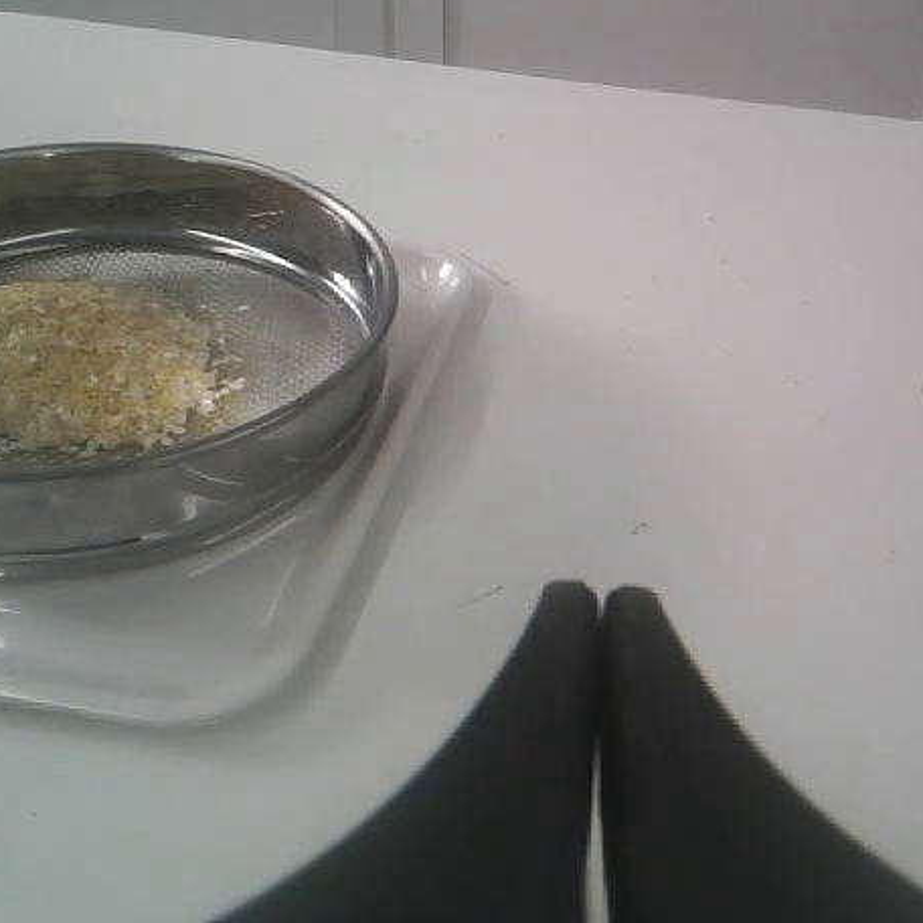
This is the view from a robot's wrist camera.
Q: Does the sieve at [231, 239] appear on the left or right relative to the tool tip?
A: Looks like left.
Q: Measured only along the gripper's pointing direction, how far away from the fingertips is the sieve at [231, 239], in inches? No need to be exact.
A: Estimated 13 in.
